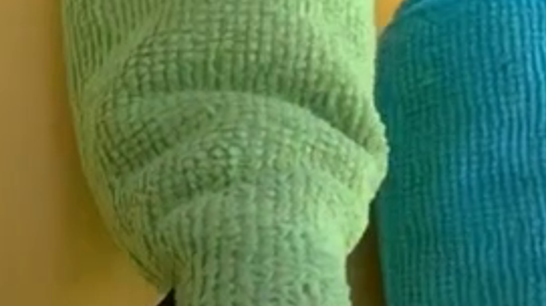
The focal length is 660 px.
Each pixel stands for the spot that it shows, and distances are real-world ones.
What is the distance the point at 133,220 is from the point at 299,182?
0.024 metres

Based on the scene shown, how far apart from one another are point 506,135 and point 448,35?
0.025 meters

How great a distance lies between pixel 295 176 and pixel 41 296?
6.5 cm

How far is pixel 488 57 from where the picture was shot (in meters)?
0.145

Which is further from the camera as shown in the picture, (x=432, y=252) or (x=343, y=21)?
(x=432, y=252)

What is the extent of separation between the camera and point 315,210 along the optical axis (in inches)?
3.38

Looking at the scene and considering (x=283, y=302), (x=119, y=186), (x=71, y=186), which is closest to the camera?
(x=283, y=302)

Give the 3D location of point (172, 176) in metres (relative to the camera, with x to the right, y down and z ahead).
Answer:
(-0.014, 0.003, 0.088)

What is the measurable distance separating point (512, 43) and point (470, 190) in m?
0.032

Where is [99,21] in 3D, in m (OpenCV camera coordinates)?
(-0.029, -0.022, 0.107)

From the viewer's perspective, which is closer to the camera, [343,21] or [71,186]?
[343,21]

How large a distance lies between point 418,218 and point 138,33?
0.072m

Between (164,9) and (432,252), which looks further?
(432,252)

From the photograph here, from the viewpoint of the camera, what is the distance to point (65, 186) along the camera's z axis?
0.132 metres

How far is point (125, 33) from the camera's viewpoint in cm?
10.4

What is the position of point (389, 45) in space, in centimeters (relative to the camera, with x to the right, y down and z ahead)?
(2.6, -2.4, 15.4)

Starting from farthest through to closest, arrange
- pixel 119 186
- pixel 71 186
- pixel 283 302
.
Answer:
pixel 71 186, pixel 119 186, pixel 283 302

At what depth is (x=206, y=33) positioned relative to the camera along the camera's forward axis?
0.321 ft

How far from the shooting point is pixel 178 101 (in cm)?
9.5

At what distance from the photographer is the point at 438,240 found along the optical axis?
0.452ft

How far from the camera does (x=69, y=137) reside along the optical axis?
0.446 feet

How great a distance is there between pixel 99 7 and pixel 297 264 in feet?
0.189

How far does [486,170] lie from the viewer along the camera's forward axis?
5.45 inches
